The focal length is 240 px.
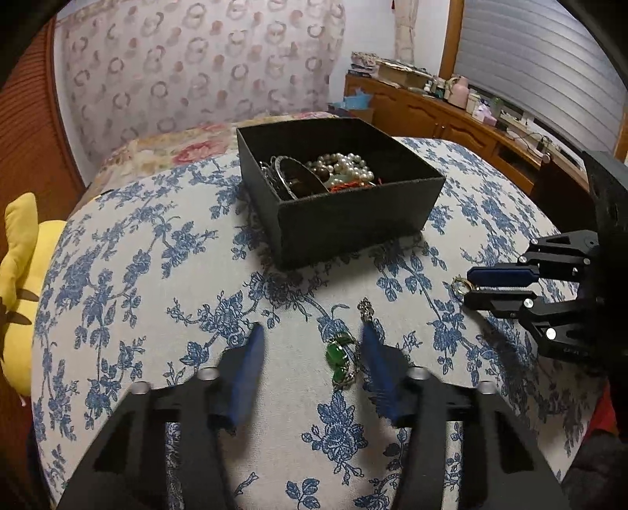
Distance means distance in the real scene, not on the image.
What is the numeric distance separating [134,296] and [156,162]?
1016 millimetres

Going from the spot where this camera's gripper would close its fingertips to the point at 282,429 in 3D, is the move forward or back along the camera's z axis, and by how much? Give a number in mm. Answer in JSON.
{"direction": "back", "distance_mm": 32}

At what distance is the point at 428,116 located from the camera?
120.7 cm

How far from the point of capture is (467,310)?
14.8 cm

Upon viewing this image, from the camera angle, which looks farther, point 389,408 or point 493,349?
point 493,349

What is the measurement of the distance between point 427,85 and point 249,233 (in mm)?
1954

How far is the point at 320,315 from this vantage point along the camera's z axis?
0.141 metres

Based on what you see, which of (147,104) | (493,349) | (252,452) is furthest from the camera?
(147,104)

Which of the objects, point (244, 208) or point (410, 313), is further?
point (244, 208)

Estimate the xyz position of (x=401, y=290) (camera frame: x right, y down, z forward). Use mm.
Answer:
(60, 16, 156)

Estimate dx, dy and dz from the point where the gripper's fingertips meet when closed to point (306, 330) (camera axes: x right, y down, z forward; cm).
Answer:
(-0.4, 0.1, 0.4)

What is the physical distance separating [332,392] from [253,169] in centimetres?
14.6

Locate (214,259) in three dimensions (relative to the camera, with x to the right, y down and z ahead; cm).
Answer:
(-7.0, -0.6, 16.1)

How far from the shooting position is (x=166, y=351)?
11.6 cm

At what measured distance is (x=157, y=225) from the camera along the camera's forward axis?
179 mm

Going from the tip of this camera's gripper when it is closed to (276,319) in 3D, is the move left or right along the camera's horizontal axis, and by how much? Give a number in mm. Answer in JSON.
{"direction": "left", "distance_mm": 21}

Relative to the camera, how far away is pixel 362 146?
226 millimetres

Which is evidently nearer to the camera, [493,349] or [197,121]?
[493,349]

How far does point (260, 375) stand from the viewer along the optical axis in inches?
4.56

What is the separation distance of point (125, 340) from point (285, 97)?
2.161 metres

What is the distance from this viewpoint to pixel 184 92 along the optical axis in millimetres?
1288

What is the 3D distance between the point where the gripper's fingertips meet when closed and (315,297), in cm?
2.4

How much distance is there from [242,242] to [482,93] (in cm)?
198.4

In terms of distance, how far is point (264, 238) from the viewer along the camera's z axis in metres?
0.177

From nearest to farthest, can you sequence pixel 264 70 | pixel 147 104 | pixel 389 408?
pixel 389 408
pixel 147 104
pixel 264 70

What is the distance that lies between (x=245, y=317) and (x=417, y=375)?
3.93 inches

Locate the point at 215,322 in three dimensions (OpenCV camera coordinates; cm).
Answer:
(-5.8, 3.3, 13.2)
